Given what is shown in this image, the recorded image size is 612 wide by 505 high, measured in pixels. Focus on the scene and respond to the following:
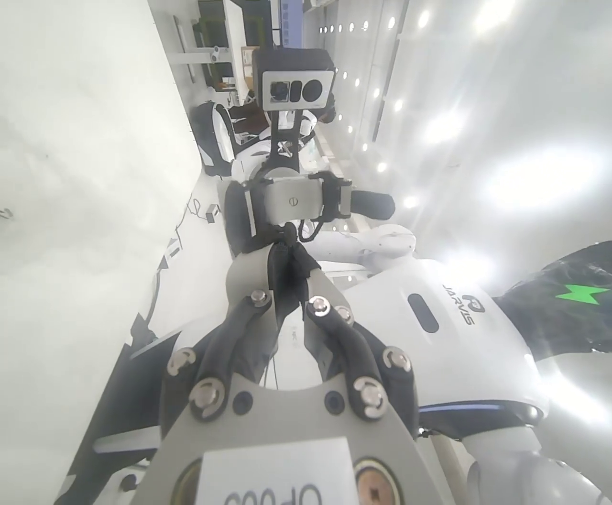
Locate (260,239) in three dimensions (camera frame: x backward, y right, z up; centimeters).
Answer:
(-13.3, -2.1, 0.7)

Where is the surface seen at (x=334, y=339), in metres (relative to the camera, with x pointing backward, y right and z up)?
(-0.078, 0.015, -0.032)

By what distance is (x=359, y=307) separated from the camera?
0.42 meters

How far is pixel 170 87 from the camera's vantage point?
1.699 feet

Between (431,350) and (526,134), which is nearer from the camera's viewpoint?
(431,350)

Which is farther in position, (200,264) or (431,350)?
(200,264)

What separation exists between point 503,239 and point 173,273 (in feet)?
15.26

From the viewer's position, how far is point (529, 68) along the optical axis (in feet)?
9.36

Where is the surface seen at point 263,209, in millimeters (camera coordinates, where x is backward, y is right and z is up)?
(-194, -28, 38)

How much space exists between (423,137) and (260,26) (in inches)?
145.32

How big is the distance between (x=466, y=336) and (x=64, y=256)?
0.54 m

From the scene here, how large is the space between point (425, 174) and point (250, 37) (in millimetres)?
3980

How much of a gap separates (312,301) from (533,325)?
0.55 metres

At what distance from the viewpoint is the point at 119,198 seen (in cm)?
33.6

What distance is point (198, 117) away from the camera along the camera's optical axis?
2.10m

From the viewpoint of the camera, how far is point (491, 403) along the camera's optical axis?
294mm

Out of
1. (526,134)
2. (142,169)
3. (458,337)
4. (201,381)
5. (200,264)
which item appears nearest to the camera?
(201,381)

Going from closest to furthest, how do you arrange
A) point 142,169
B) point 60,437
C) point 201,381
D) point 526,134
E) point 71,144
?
point 201,381, point 60,437, point 71,144, point 142,169, point 526,134

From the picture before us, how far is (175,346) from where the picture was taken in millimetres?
450

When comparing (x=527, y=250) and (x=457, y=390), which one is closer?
(x=457, y=390)

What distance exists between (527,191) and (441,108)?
6.981 feet

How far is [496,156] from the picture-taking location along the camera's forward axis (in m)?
3.33

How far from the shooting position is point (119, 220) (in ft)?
1.09
